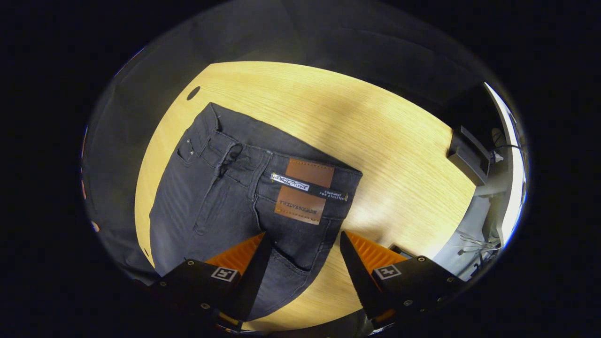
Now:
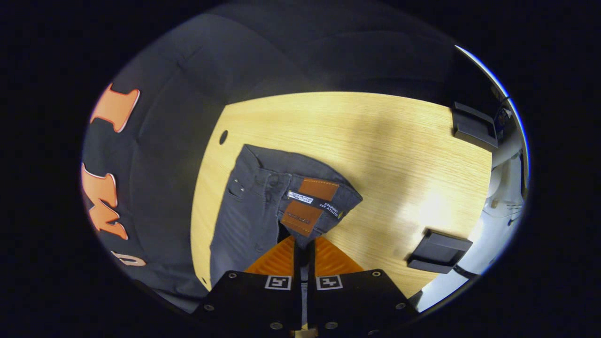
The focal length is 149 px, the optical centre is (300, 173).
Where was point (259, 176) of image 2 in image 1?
[214, 140]
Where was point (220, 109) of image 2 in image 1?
[204, 66]
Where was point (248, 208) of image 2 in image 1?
[191, 178]
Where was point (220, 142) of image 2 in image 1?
[188, 98]
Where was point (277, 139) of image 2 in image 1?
[248, 103]
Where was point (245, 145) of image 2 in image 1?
[210, 104]
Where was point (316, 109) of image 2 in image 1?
[306, 82]
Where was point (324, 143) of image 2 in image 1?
[302, 120]
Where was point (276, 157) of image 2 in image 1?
[240, 123]
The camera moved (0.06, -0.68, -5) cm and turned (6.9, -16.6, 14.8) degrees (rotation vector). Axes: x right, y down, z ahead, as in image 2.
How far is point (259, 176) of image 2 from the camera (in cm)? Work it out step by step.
In image 1: (214, 140)
Lens distortion: too large to triangulate
Estimated depth ~ 29.3 cm
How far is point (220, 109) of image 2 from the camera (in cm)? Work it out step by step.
In image 1: (204, 66)
Lens distortion: too large to triangulate
Estimated depth ~ 51.4 cm
